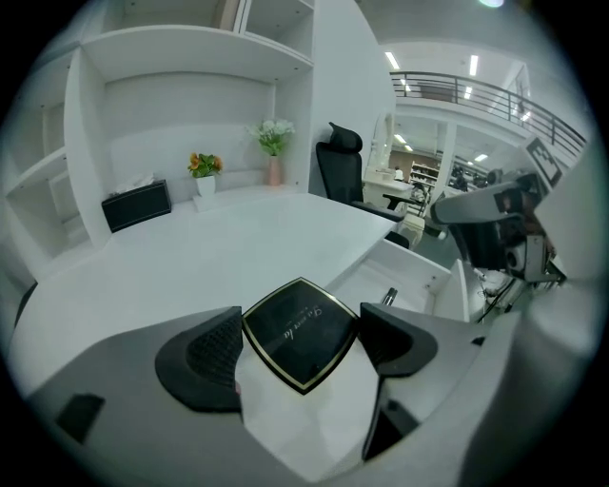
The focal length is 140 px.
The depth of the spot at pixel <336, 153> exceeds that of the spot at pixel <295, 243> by 58.3 centimetres.
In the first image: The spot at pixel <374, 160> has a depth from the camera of 140.5 centimetres.
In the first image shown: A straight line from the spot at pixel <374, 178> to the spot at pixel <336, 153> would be 85.8 centimetres long.
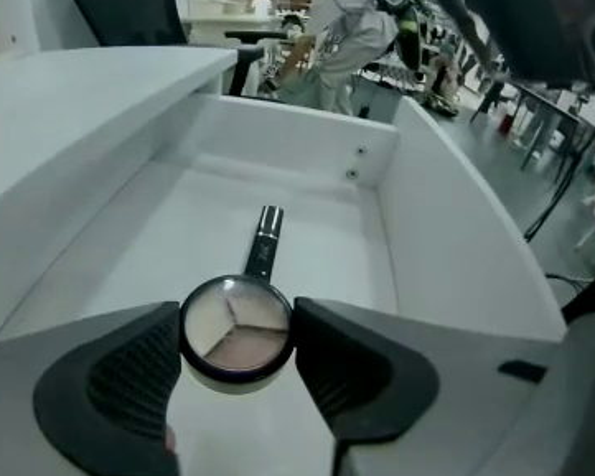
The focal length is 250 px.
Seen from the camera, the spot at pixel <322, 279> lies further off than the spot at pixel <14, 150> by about 15.5 centimetres.
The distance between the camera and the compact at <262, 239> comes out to 19.3 centimetres.
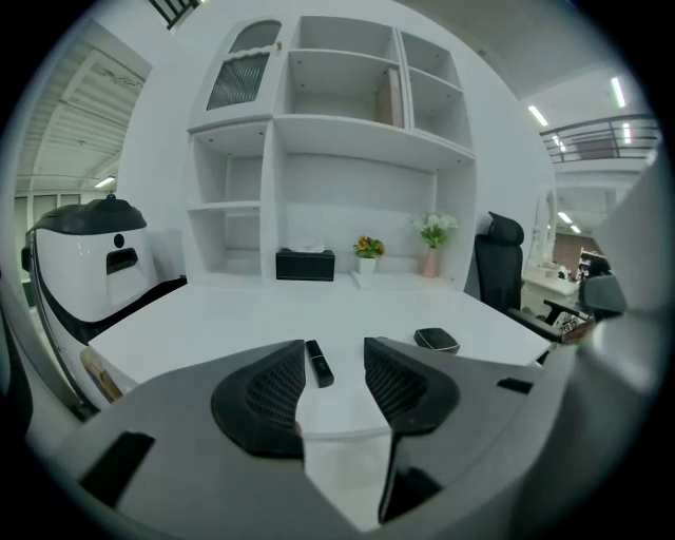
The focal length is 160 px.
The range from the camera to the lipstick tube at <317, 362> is 18.7 centimetres.
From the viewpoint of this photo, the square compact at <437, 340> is 23.5 centimetres away.
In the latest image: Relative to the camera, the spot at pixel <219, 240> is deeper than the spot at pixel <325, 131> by 16.0 centimetres.
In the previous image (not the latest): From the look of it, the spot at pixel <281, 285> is 19.6 centimetres from the camera.
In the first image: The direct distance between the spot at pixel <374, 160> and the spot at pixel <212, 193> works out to 165.8 centimetres.
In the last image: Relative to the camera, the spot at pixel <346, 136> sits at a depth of 43.4 centimetres.
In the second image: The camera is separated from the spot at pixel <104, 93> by 9.9 centimetres.
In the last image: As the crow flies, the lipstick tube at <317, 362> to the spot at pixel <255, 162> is 73.8 centimetres.
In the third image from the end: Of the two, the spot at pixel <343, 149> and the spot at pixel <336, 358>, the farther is the spot at pixel <343, 149>.
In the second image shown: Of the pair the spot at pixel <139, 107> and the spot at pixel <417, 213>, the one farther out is the spot at pixel <417, 213>.
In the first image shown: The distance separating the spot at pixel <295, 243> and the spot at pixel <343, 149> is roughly 90.0 centimetres.
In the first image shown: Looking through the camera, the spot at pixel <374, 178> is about 143.6 centimetres away.
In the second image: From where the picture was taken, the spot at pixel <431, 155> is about 19.2 centimetres away.
